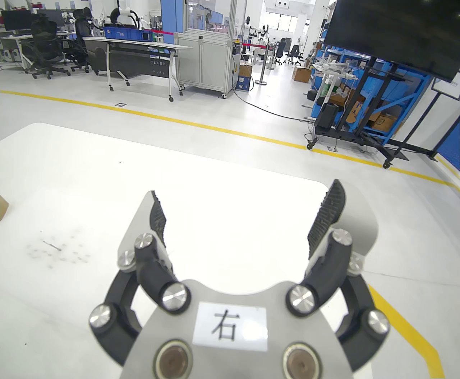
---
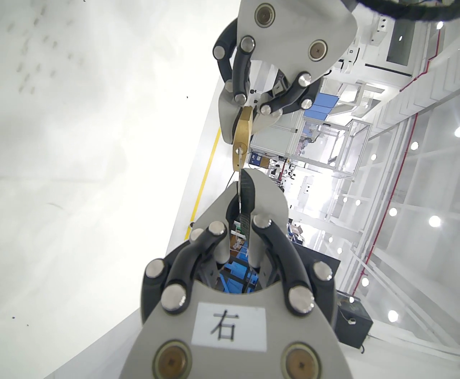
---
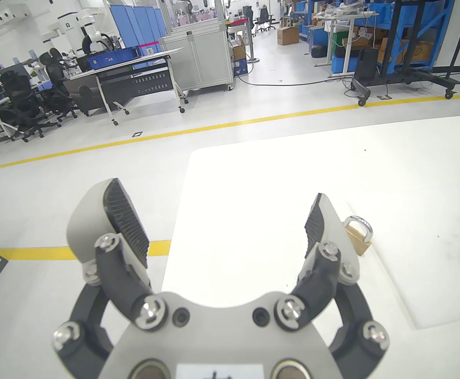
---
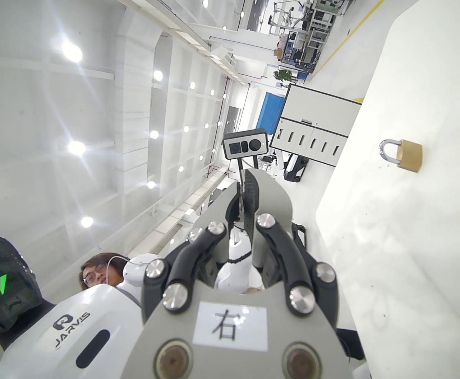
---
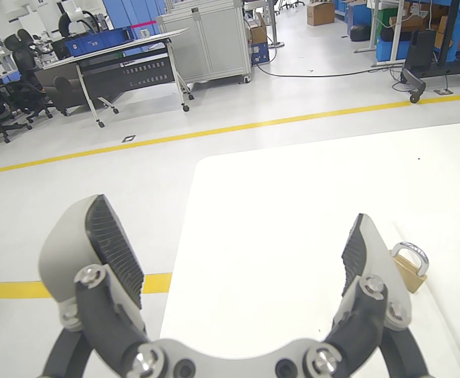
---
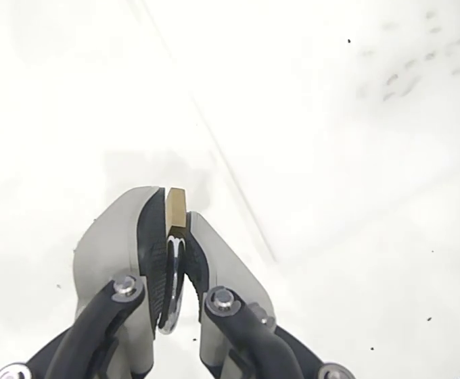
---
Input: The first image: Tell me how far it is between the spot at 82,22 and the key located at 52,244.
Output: 4.75 m
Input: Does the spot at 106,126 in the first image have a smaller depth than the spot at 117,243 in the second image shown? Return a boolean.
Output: false
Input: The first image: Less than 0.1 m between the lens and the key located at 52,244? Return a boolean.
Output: false
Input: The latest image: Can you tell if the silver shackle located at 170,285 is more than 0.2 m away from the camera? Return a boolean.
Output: false
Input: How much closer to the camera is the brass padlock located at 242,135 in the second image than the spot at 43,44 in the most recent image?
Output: 0.04 m
